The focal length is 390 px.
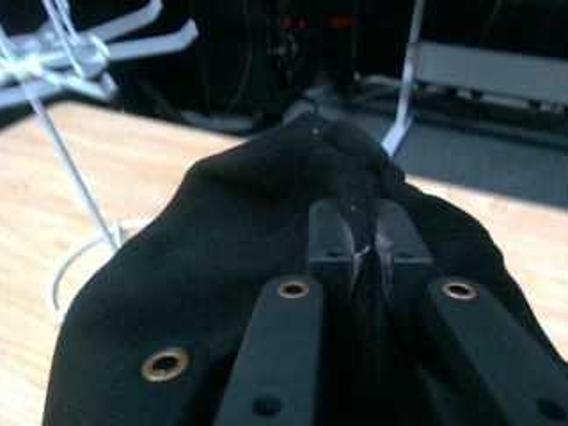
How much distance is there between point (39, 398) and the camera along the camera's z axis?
293 mm

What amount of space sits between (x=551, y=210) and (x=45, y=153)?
65.2 centimetres

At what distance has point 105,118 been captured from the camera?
2.068 feet

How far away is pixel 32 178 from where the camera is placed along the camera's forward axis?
20.06 inches

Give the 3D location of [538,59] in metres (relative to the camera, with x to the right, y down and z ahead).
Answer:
(0.939, -0.567, 1.341)

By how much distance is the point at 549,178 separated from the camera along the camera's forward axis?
4.591 ft

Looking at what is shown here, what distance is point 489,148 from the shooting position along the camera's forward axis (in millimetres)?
1574

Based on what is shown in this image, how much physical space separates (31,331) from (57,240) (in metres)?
0.112

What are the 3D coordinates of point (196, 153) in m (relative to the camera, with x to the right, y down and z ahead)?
(-0.119, -0.081, 0.539)

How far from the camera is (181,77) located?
1774 millimetres

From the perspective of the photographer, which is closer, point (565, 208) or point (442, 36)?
point (565, 208)

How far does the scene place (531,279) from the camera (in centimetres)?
34.6

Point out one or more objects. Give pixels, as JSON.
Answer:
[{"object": "black cap", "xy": [233, 258]}]

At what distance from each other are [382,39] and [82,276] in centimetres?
180.1

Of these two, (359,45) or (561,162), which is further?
(359,45)

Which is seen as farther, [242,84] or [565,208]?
[242,84]

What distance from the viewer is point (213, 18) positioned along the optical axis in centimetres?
157.1

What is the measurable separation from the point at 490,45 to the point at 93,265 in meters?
1.695
